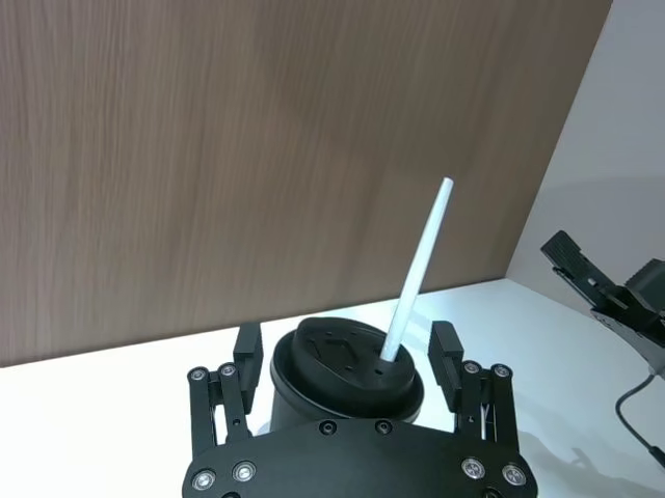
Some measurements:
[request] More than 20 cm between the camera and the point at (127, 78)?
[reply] yes
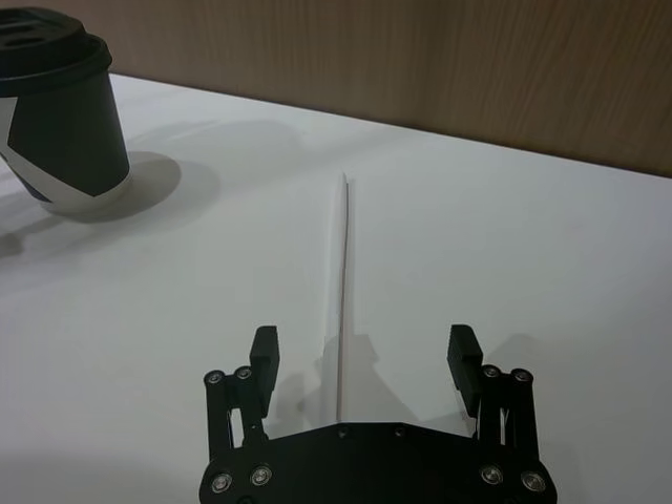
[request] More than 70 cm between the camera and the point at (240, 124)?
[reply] no
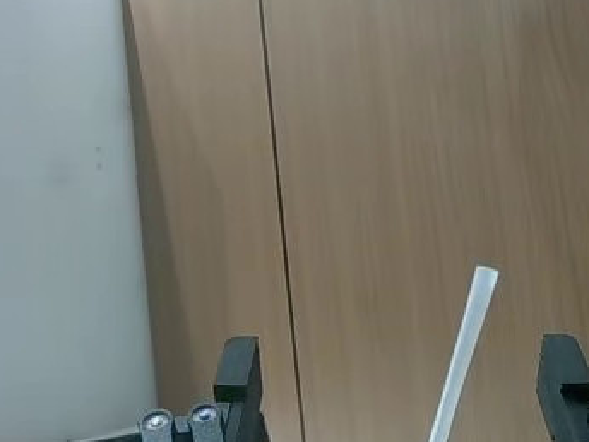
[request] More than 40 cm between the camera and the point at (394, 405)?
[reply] yes
